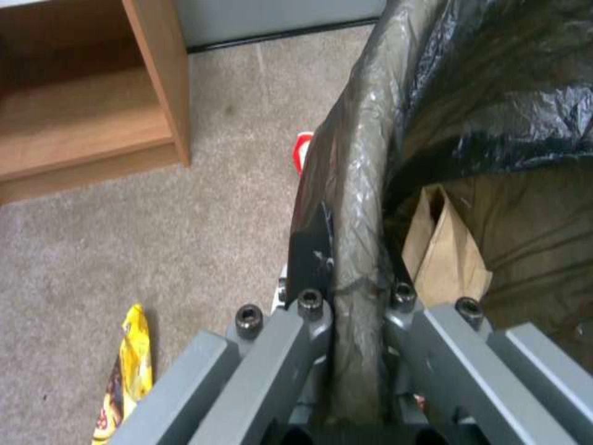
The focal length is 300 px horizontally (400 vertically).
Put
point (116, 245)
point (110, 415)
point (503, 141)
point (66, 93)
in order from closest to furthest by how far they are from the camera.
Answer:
point (503, 141), point (110, 415), point (116, 245), point (66, 93)

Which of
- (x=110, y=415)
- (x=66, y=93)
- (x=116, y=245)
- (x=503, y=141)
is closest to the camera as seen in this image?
(x=503, y=141)

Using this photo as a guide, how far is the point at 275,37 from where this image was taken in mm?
837

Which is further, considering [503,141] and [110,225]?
[110,225]

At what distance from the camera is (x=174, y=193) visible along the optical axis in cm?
61.4

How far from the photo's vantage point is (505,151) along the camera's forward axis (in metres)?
0.207

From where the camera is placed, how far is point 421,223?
280mm

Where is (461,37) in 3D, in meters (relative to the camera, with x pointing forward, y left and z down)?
(0.136, -0.075, -0.065)

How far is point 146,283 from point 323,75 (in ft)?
1.782

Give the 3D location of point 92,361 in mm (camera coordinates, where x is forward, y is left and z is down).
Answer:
(475, 319, 158)

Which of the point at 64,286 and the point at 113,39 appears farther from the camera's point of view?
the point at 113,39

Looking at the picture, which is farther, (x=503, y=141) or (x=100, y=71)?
(x=100, y=71)

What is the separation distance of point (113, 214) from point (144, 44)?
262 millimetres

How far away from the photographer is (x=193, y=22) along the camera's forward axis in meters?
0.776

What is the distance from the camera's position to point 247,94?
741 mm

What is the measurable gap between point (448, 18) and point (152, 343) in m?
0.509

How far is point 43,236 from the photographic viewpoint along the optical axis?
57.5 centimetres

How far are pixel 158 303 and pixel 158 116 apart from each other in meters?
0.288

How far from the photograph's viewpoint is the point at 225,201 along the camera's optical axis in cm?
60.1

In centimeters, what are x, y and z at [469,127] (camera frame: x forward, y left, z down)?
(20.6, -11.9, -5.1)

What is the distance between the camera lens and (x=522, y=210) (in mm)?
253

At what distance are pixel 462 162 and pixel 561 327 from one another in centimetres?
12.6

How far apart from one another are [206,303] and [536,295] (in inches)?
17.32
